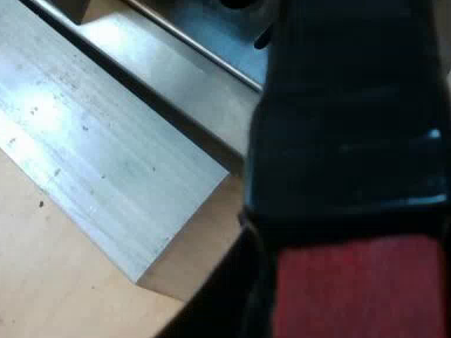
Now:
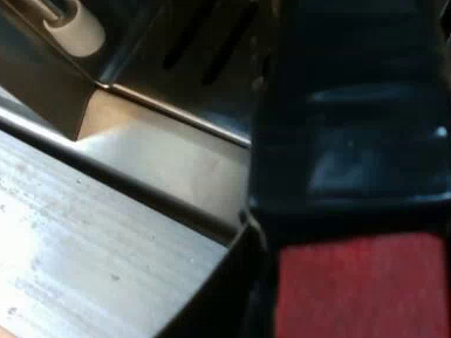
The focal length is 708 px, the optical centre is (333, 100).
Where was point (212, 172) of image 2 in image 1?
[166, 63]
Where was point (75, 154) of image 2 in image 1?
[77, 35]
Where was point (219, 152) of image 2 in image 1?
[174, 48]
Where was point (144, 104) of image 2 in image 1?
[130, 4]
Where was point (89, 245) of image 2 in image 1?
[72, 102]
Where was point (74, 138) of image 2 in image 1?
[77, 23]
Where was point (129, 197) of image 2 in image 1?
[108, 72]
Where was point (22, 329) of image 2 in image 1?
[16, 153]
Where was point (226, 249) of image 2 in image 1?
on the gripper
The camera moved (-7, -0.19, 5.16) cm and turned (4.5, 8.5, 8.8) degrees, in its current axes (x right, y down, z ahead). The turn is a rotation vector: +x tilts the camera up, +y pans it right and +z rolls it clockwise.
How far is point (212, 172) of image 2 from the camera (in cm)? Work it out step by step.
In image 1: (166, 63)
Lens distortion: small
With the camera's turn undone = (166, 63) rotated by (-4.5, -8.5, -8.8) degrees = (51, 154)
Parallax in x = 51 - 212 = -161 px
Pixels from centre = 51 - 333 = -282 px
Depth = (focal length * move right - pixels from centre * move ahead) / parallax = (708 * (-7) - (-282) * 5.16) / (-161) = (-4956 - (-1455.12)) / (-161) = -3500.88 / (-161) = 21.7 cm
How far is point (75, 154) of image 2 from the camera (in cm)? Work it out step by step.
In image 1: (77, 35)
Lens distortion: small
With the camera's turn undone = (77, 35) rotated by (-4.5, -8.5, -8.8) degrees = (-52, 139)
Parallax in x = -52 - 75 = -127 px
Pixels from centre = -52 - 333 = -385 px
Depth = (focal length * move right - pixels from centre * move ahead) / parallax = (708 * (-7) - (-385) * 5.16) / (-127) = (-4956 - (-1986.6)) / (-127) = -2969.4 / (-127) = 23.4 cm
